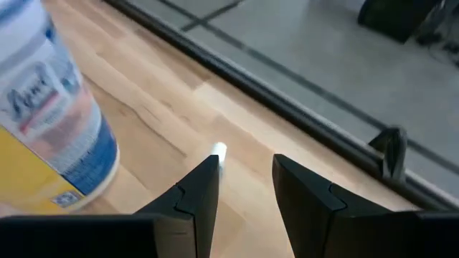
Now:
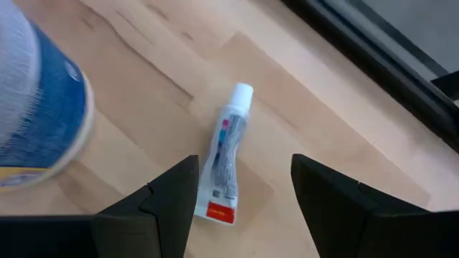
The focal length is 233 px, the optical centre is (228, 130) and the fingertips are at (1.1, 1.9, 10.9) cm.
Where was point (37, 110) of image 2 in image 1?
[93, 147]
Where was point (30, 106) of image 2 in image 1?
[91, 144]
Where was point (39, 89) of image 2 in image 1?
[98, 137]
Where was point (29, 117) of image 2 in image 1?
[89, 150]
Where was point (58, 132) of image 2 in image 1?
[98, 168]
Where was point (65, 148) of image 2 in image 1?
[99, 182]
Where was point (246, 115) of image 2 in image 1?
[221, 163]
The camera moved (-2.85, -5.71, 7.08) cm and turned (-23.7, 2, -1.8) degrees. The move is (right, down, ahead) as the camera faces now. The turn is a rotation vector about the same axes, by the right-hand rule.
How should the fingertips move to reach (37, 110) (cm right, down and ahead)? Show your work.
Same point in image 1: (93, 147)
Lens distortion: small
With the camera's turn undone = (93, 147) rotated by (23.7, -2, 1.8) degrees = (74, 42)
Parallax in y = 42 − 110 = -68 px
Pixels from centre = 42 − 130 = -88 px
Depth = (focal length × move down − pixels from centre × move ahead) / parallax = (233 × (-5.71) − (-88) × 7.08) / (-68) = (-1330.43 − (-623.04)) / (-68) = -707.39 / (-68) = 10.4 cm
Right of the camera = (x − centre x) × depth / focal length = (37 − 228) × 10.4 / 233 = -8.5 cm
Down from the camera = (y − centre y) × depth / focal length = (110 − 130) × 10.4 / 233 = -0.9 cm
Offset = (right, down, depth) − fingertips = (-8.5, -0.9, 10.4) − (1.1, 1.9, 10.9) = (-9.6, -2.8, -0.5) cm
Between the fingers? no
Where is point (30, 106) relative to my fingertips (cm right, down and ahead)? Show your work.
Same point in image 1: (91, 144)
Lens distortion: small
With the camera's turn undone = (91, 144) rotated by (23.7, -2, 1.8) degrees = (71, 38)
Parallax in y = 38 − 106 = -68 px
Pixels from centre = 38 − 130 = -92 px
Depth = (focal length × move down − pixels from centre × move ahead) / parallax = (233 × (-5.71) − (-92) × 7.08) / (-68) = (-1330.43 − (-651.36)) / (-68) = -679.07 / (-68) = 10.0 cm
Right of the camera = (x − centre x) × depth / focal length = (30 − 228) × 10.0 / 233 = -8.5 cm
Down from the camera = (y − centre y) × depth / focal length = (106 − 130) × 10.0 / 233 = -1.0 cm
Offset = (right, down, depth) − fingertips = (-8.5, -1.0, 10.0) − (1.1, 1.9, 10.9) = (-9.6, -2.9, -0.9) cm
Between the fingers? no
